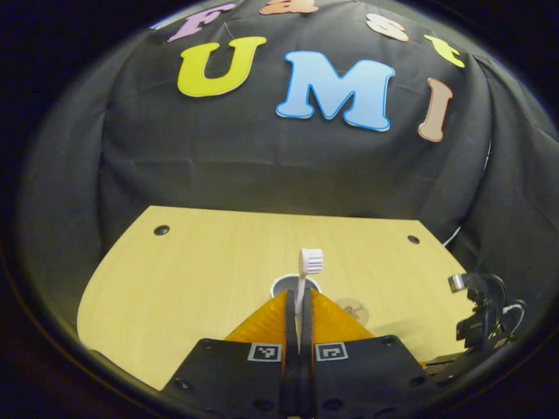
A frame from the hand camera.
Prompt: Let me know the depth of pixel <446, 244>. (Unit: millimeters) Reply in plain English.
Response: The estimated depth of pixel <446, 244> from the camera is 673 millimeters.

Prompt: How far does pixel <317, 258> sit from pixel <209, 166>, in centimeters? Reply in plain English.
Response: Measured in 3D, the distance from pixel <209, 166> to pixel <317, 258> is 57.4 centimeters.

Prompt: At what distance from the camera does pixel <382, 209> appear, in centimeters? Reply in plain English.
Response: Relative to the camera, pixel <382, 209> sits at a depth of 62.7 centimeters.

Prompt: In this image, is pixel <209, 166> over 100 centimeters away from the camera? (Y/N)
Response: N.

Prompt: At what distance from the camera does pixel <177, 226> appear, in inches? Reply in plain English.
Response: The range from the camera to pixel <177, 226> is 19.7 inches.

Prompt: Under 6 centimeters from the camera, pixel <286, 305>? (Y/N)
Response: N.

